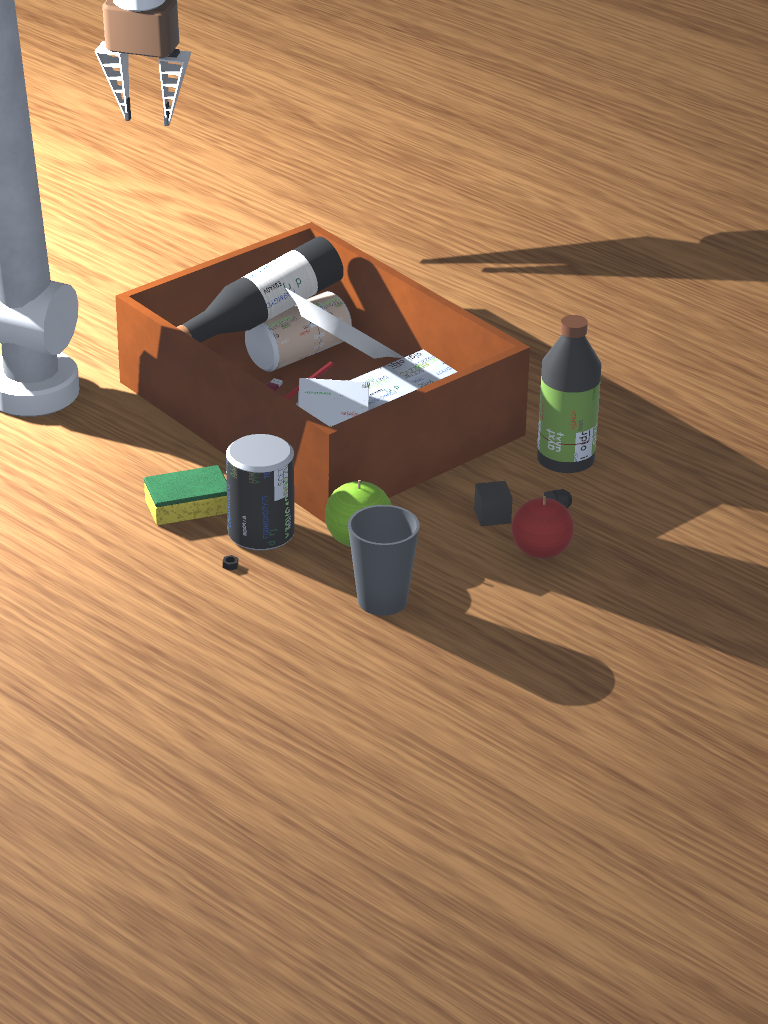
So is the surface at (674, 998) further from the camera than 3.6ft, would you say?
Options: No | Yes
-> Yes
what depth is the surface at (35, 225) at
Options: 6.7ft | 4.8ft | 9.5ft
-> 9.5ft
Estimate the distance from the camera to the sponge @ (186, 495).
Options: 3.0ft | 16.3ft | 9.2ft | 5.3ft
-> 9.2ft
